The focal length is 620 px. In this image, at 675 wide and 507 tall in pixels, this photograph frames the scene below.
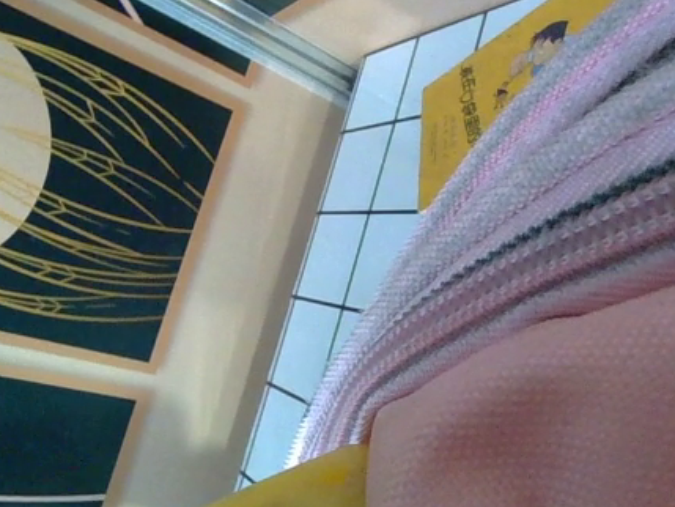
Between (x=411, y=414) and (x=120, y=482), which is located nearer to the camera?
(x=411, y=414)

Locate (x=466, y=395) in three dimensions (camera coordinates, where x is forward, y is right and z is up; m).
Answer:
(0.074, 0.015, -0.017)

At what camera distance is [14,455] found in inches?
25.30

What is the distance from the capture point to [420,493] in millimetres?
71

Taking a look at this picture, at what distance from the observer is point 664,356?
64 millimetres

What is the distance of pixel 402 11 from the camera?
2.030 ft

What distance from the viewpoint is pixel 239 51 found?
736mm

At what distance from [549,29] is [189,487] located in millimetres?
622

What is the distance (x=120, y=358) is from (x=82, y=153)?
223 mm

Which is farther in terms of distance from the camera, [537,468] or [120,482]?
[120,482]

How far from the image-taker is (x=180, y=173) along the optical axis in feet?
2.338

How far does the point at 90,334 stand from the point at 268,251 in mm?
221

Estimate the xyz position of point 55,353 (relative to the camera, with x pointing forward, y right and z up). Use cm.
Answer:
(65.7, -29.1, -10.3)

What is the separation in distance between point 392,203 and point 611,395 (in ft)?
1.784

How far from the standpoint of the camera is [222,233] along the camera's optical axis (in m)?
0.742

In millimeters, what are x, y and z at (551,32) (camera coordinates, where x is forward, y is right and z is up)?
(475, 168, 173)

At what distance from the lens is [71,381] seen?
0.667 meters

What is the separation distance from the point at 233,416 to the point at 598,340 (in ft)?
2.405

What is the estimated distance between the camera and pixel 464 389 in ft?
0.245

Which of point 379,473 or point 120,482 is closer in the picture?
point 379,473
